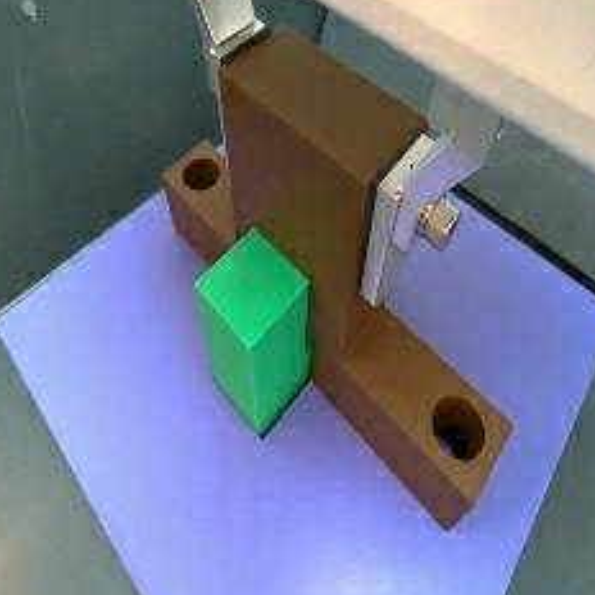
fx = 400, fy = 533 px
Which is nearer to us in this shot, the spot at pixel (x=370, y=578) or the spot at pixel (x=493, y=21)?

spot at pixel (x=493, y=21)

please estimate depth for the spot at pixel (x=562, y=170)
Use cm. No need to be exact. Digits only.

29

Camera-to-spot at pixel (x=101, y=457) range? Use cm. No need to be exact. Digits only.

17

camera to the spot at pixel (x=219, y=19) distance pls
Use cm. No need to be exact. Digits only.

13

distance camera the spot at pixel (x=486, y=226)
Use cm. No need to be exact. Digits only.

24

